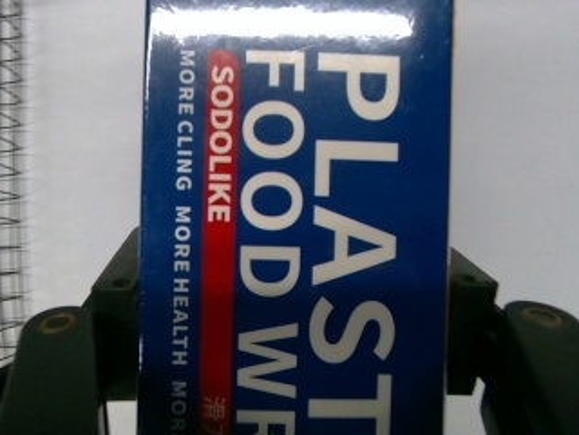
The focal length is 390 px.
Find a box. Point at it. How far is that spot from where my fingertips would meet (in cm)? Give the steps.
Where the fingertips would meet: pixel (274, 240), depth ≈ 11.2 cm
Box: pixel (295, 225), depth ≈ 5.7 cm
Ahead = object depth - fingertip depth = 5.7 - 11.2 = -5.5 cm
Right of the fingertips ≈ -0.1 cm
Down from the fingertips ≈ -0.5 cm
Distance = √(ahead² + right² + down²) = √((-5.5)² + (-0.1)² + (-0.5)²) = 5.5 cm
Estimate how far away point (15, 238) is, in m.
0.215
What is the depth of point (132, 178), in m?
0.212
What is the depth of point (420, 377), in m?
0.056
